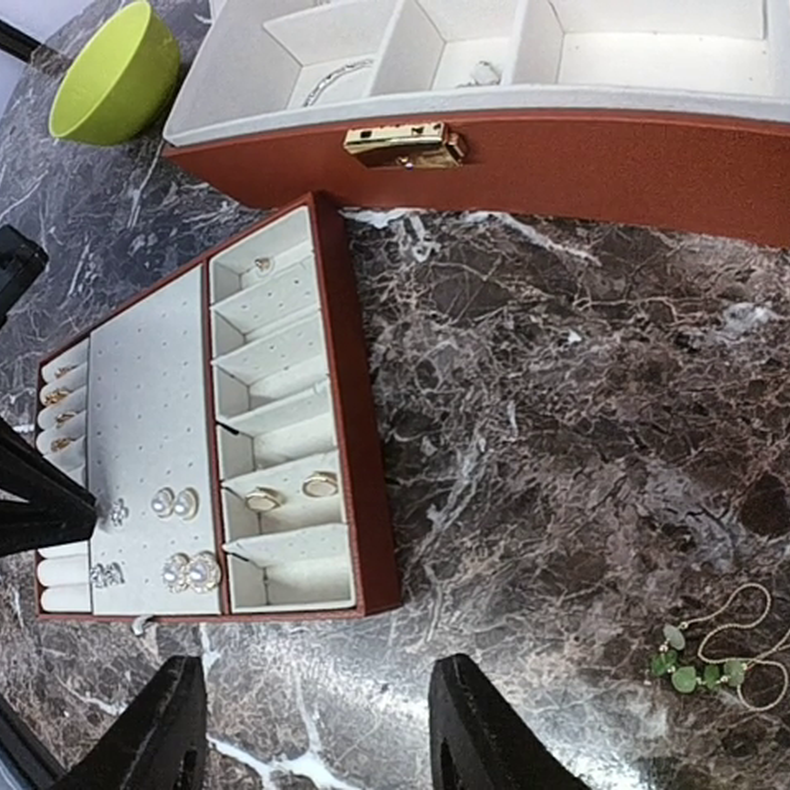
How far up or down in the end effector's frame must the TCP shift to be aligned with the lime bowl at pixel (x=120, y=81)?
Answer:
Up by 13.3 centimetres
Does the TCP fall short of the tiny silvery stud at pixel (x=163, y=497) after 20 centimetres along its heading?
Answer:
Nope
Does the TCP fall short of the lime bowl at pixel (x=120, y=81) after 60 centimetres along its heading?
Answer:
Nope
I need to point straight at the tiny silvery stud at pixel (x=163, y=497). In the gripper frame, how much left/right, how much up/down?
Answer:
Left by 6.2 centimetres; down by 4.5 centimetres
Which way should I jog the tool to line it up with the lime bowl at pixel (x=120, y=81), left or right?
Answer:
Left
